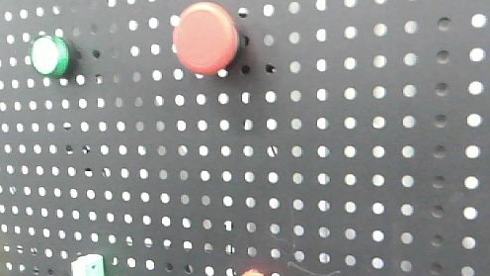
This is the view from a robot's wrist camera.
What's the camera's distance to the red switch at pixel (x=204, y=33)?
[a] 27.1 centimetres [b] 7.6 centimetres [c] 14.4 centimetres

a

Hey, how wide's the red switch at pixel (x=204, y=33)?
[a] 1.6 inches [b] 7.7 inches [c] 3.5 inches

a

